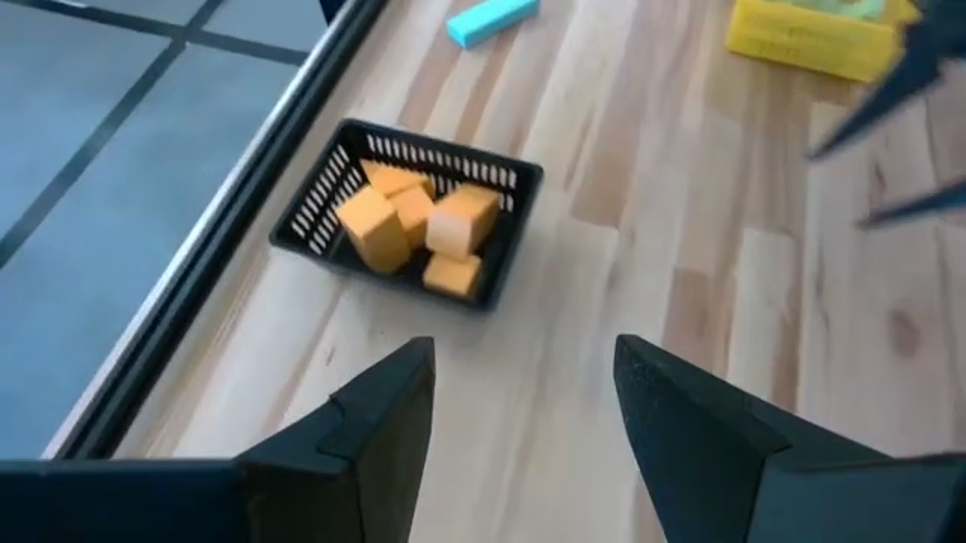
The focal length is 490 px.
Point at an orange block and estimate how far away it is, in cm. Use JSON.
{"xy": [367, 216], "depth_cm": 31.0}
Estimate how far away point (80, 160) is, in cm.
161.2
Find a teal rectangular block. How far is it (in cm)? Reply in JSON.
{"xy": [468, 30], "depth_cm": 45.6}
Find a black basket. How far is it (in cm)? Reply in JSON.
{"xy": [310, 234], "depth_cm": 34.9}
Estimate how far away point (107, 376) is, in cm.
31.9
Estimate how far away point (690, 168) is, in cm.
39.3
